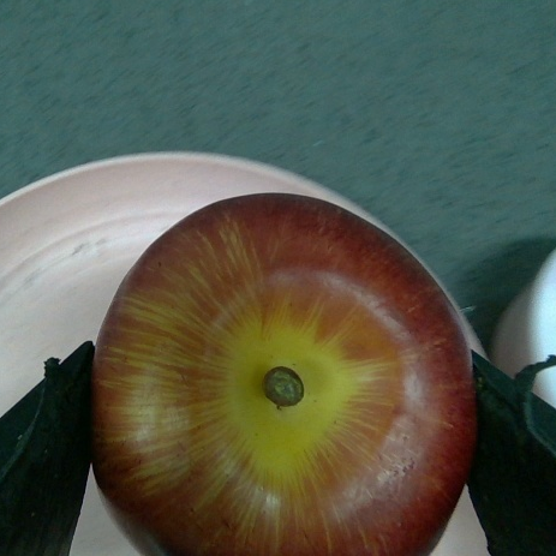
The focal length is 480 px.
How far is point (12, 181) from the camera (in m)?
0.22
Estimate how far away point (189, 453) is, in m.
0.07
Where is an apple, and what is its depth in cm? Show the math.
Position in the image: (284, 405)
Edge pixels: (93, 374), (471, 374)
Span in the image = 471 - 93 = 378 px
Actual span ≈ 6.5 cm
Depth = focal length * actual span / span in the image = 480 * 6.5 / 378 = 8.3 cm
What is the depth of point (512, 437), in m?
0.08
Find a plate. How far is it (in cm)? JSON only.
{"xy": [17, 286], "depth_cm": 18.2}
